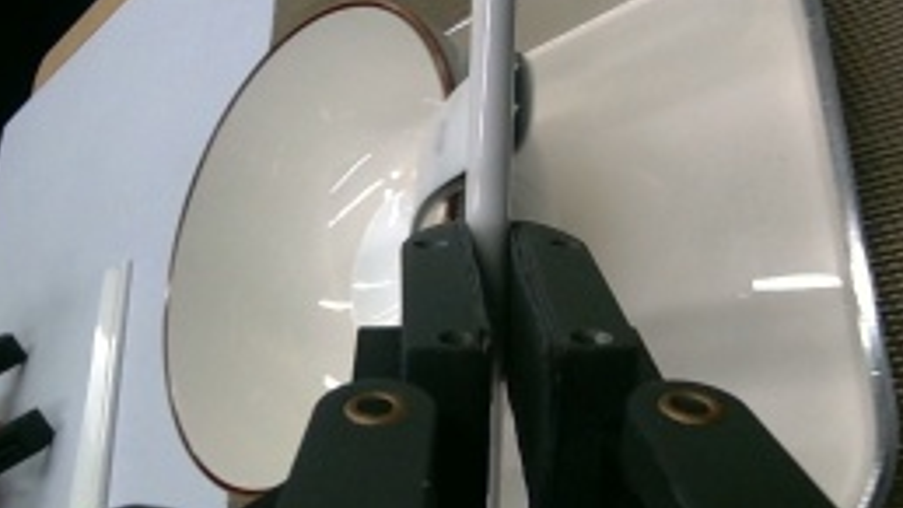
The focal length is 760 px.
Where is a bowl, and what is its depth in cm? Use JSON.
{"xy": [281, 257], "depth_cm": 22.6}
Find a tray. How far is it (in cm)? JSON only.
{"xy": [754, 173], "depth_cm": 16.7}
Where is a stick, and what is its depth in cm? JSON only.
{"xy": [491, 15], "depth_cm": 10.1}
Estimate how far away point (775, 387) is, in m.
0.153
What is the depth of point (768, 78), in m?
0.170
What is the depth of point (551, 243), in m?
0.096
